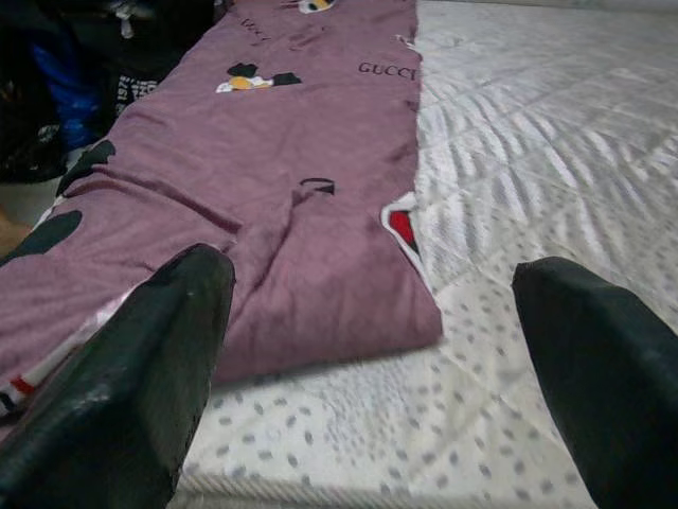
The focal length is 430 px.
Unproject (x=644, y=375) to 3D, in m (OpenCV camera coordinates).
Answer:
(0.043, 0.017, 0.060)

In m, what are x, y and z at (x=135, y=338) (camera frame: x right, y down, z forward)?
(-0.029, 0.012, 0.061)

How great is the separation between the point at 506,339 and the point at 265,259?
8.07 inches

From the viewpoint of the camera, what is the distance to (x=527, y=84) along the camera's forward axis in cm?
78.2

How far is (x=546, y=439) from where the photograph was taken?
11.42 inches

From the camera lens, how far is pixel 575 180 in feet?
1.774

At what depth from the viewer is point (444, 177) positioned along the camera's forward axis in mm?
535

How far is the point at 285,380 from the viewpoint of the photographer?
316 mm

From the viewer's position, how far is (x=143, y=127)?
0.578 meters

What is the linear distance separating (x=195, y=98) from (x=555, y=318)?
677 millimetres

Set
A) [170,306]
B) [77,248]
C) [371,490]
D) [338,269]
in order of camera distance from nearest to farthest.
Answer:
[170,306], [371,490], [338,269], [77,248]

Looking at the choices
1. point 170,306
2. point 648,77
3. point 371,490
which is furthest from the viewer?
point 648,77

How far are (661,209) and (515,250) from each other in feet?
0.696

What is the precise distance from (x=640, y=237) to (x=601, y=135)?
0.814 ft

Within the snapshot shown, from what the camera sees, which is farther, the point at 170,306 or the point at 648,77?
the point at 648,77

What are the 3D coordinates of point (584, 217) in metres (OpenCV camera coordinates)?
(0.276, -0.037, 0.483)

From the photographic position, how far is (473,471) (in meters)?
0.273

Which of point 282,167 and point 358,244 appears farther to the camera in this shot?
point 282,167

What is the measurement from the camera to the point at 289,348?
0.301 metres

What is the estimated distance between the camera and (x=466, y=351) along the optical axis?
34.2 centimetres

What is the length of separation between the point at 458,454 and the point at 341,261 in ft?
0.494

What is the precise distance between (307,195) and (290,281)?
11.9cm

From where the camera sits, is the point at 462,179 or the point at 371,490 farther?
the point at 462,179
